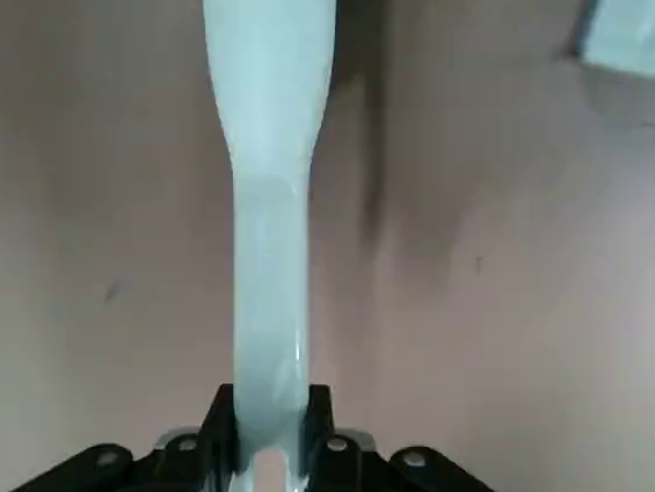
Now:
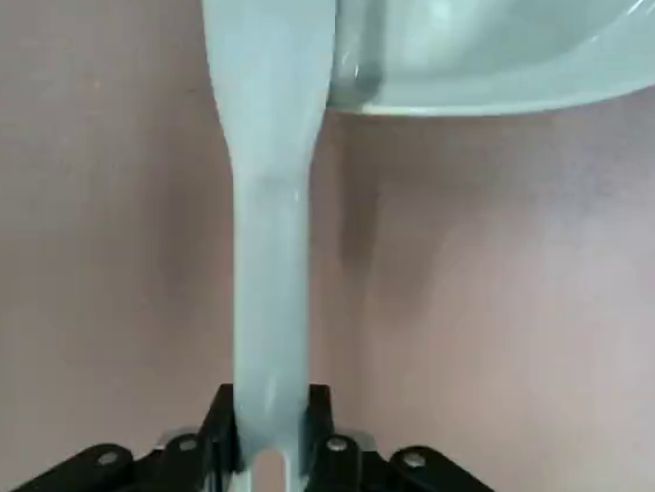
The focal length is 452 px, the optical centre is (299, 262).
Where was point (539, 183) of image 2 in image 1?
out of view
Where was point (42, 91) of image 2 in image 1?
hidden
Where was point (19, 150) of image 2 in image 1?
hidden
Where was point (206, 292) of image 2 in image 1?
[381, 265]
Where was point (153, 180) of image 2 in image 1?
[348, 156]
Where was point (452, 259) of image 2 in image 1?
[625, 239]
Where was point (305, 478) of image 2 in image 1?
moved
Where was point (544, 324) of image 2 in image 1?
out of view
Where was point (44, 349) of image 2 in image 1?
[217, 313]
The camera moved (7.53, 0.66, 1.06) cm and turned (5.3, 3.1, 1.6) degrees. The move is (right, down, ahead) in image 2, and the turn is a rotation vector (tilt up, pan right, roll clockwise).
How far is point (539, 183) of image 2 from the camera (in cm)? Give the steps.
Match in image 1: out of view, so can't triangulate
Estimated depth ≈ 21.0 cm
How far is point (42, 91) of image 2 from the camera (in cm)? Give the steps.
Match in image 1: hidden, so can't triangulate
Estimated depth ≈ 18.7 cm
